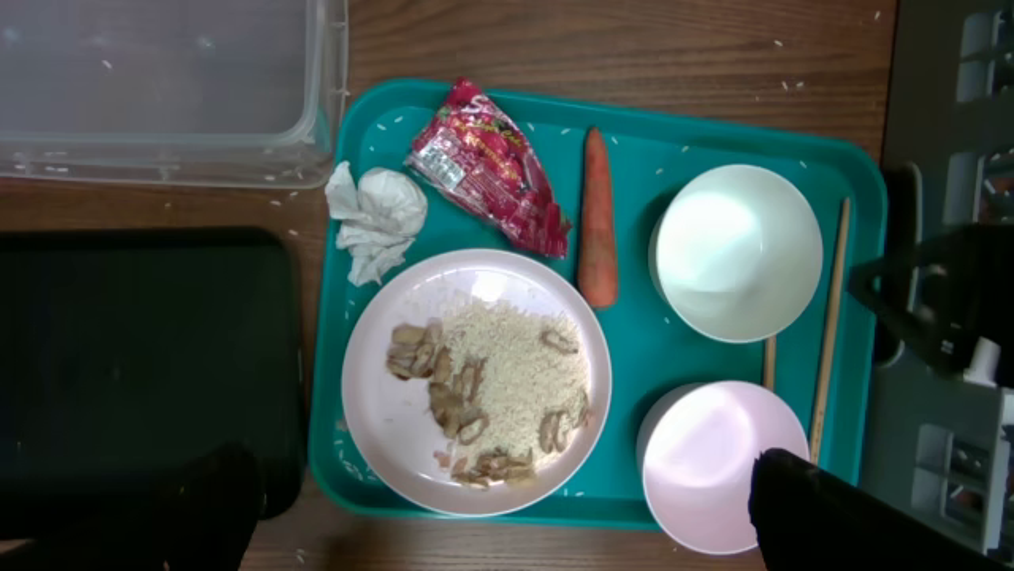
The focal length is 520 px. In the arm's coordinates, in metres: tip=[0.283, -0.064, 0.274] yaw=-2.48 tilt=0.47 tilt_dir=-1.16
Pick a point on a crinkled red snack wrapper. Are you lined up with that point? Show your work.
Crinkled red snack wrapper: pixel (472, 156)
Going straight down, the gripper lands at: (459, 332)
Error right in the picture ≈ 0.009 m
Error up in the picture ≈ 0.122 m
Picture right, in the arm's axes = (cos(yaw), sin(yaw)) = (cos(-2.48), sin(-2.48)) = (-0.789, -0.614)
Picture up, in the arm's axes = (-sin(yaw), cos(yaw)) = (0.614, -0.789)
Move = error right × picture right + error up × picture up = 0.009 × (-0.789, -0.614) + 0.122 × (0.614, -0.789) = (0.068, -0.102) m
Target = tip + move = (0.283, -0.064) + (0.068, -0.102) = (0.351, -0.166) m
Distance to move = √(0.068² + (-0.102)²) = 0.123 m
Lined up (within 0.02 m)? 0.123 ≥ 0.02, so no
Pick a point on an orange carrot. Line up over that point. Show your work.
Orange carrot: pixel (596, 262)
Going straight down, the gripper lands at: (459, 332)
Error right in the picture ≈ 0.094 m
Error up in the picture ≈ 0.050 m
Picture right, in the arm's axes = (cos(yaw), sin(yaw)) = (cos(-2.48), sin(-2.48)) = (-0.789, -0.614)
Picture up, in the arm's axes = (-sin(yaw), cos(yaw)) = (0.614, -0.789)
Move = error right × picture right + error up × picture up = 0.094 × (-0.789, -0.614) + 0.050 × (0.614, -0.789) = (-0.043, -0.097) m
Target = tip + move = (0.283, -0.064) + (-0.043, -0.097) = (0.240, -0.161) m
Distance to move = √((-0.043)² + (-0.097)²) = 0.106 m
Already lined up (within 0.02 m)? 0.106 ≥ 0.02, so no
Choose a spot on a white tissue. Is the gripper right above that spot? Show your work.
White tissue: pixel (377, 211)
Going straight down, the gripper lands at: (459, 332)
Error right in the picture ≈ -0.054 m
Error up in the picture ≈ 0.081 m
Picture right, in the arm's axes = (cos(yaw), sin(yaw)) = (cos(-2.48), sin(-2.48)) = (-0.789, -0.614)
Picture up, in the arm's axes = (-sin(yaw), cos(yaw)) = (0.614, -0.789)
Move = error right × picture right + error up × picture up = -0.054 × (-0.789, -0.614) + 0.081 × (0.614, -0.789) = (0.092, -0.031) m
Target = tip + move = (0.283, -0.064) + (0.092, -0.031) = (0.375, -0.095) m
Distance to move = √(0.092² + (-0.031)²) = 0.097 m
Lined up (within 0.02 m)? 0.097 ≥ 0.02, so no
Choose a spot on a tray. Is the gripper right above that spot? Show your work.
Tray: pixel (667, 148)
Going straight down, the gripper lands at: (459, 332)
Error right in the picture ≈ 0.156 m
Error up in the picture ≈ 0.137 m
Picture right, in the arm's axes = (cos(yaw), sin(yaw)) = (cos(-2.48), sin(-2.48)) = (-0.789, -0.614)
Picture up, in the arm's axes = (-sin(yaw), cos(yaw)) = (0.614, -0.789)
Move = error right × picture right + error up × picture up = 0.156 × (-0.789, -0.614) + 0.137 × (0.614, -0.789) = (-0.039, -0.204) m
Target = tip + move = (0.283, -0.064) + (-0.039, -0.204) = (0.244, -0.268) m
Distance to move = √((-0.039)² + (-0.204)²) = 0.208 m
Lined up (within 0.02 m)? 0.208 ≥ 0.02, so no
